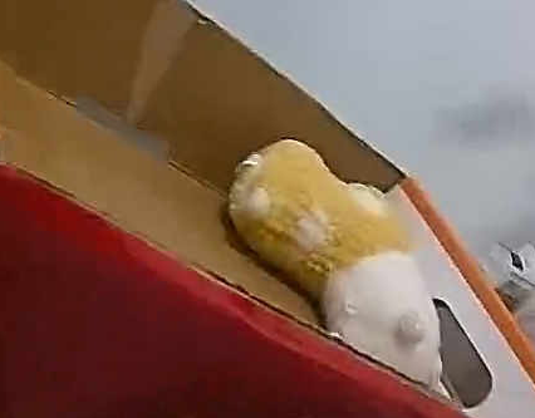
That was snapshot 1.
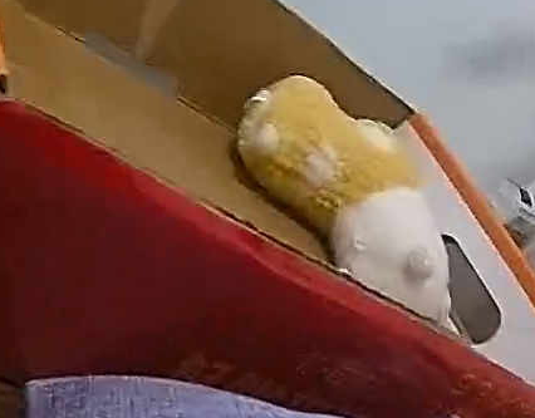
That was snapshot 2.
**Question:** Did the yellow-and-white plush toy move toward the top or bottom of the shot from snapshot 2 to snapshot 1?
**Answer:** bottom

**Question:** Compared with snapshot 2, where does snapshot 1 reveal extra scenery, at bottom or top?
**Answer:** top

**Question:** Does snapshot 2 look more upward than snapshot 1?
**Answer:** no

